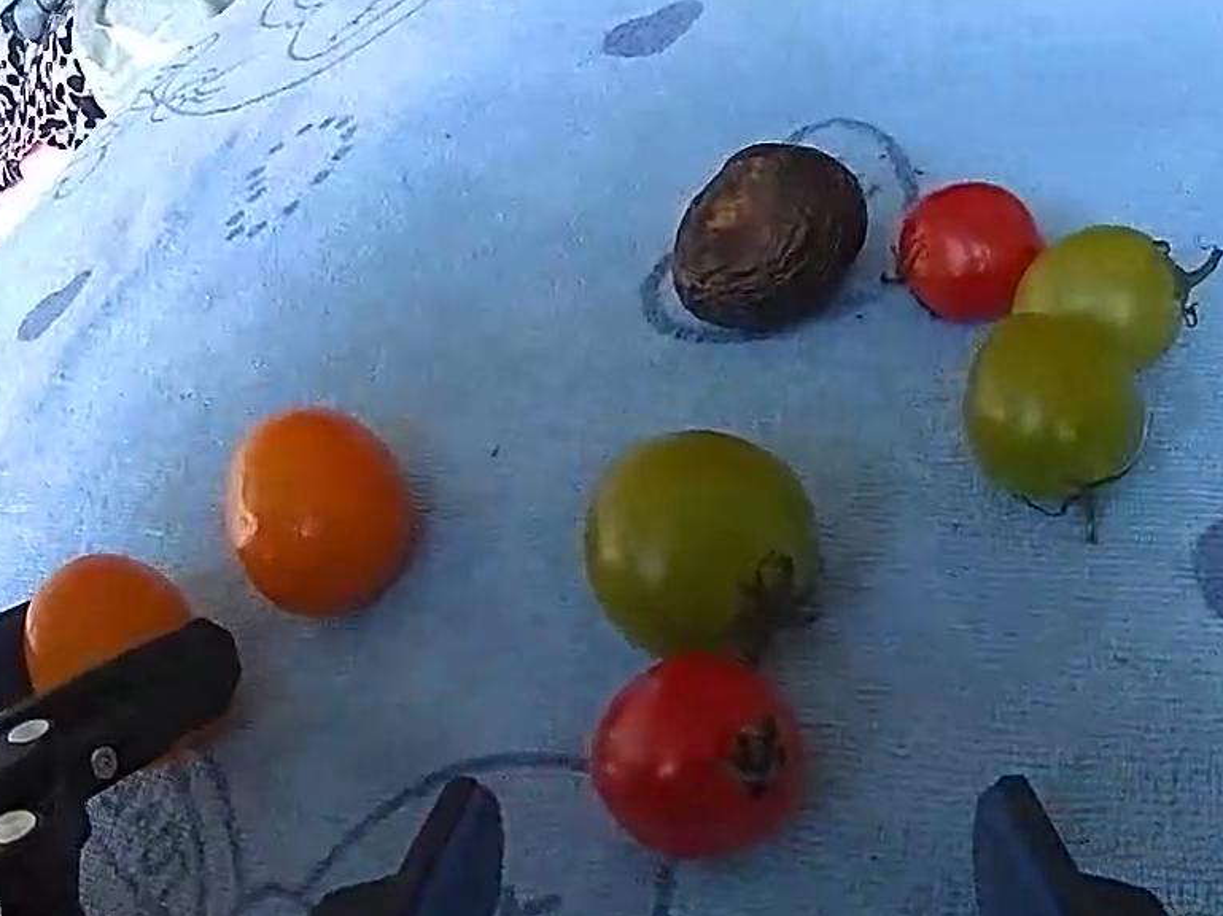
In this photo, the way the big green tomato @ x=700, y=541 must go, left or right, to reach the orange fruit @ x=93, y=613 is left.
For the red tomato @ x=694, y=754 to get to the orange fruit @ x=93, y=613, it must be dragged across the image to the left.
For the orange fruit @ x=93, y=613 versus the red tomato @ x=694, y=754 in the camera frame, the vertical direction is up.
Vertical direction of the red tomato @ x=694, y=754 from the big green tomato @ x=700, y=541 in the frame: down
